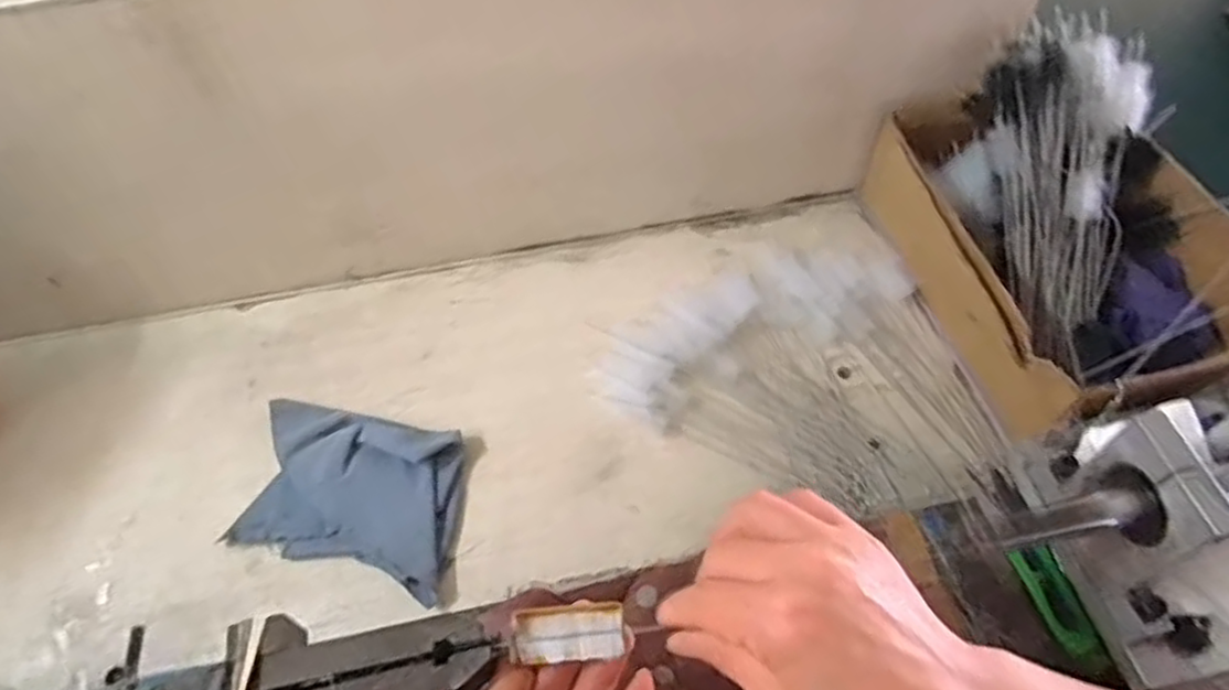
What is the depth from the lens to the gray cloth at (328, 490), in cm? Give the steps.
Opposite edges: (222, 534), (438, 602)
Real size across the line of sight ≈ 15.7 cm
Apparent size = √((438 - 222)² + (602 - 534)²) = 226 px
Focal length ≈ 760 px
Depth = focal length × real size / apparent size = 760 × 15.7 / 226 = 52.8 cm
